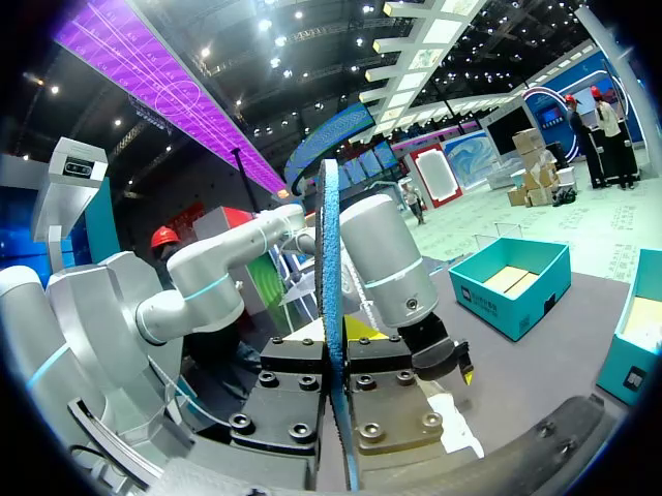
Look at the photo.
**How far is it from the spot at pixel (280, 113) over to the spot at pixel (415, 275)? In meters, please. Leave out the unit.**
8.00

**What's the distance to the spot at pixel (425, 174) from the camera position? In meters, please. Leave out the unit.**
7.66

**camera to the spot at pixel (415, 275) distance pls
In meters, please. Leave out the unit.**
0.28

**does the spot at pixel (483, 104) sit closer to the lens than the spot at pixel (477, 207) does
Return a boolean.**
False

